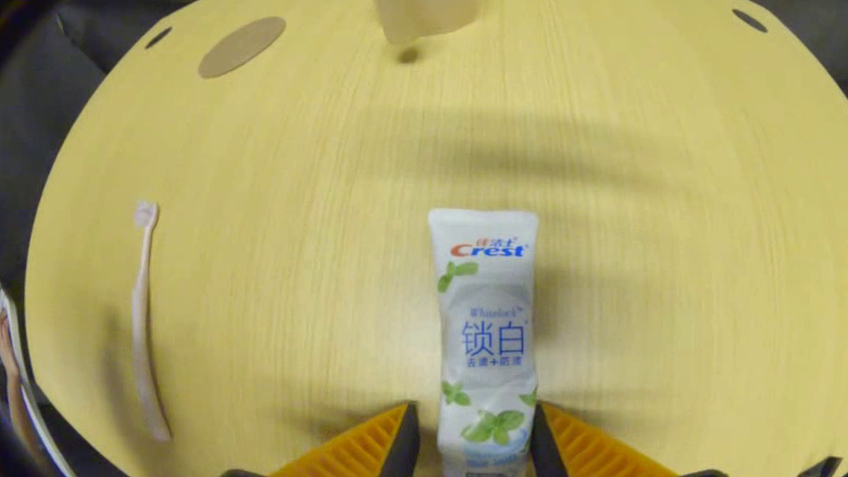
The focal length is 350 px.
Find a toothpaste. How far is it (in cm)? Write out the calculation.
Location: (484, 362)
Endpoints: (441, 373), (535, 373)
Size in pixels = 535 - 441 = 94 px
Real size ≈ 3.2 cm
Depth = focal length × real size / size in pixels = 350 × 3.2 / 94 = 11.9 cm
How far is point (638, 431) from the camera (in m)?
0.13
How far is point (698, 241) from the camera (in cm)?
15.0
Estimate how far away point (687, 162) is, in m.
0.16
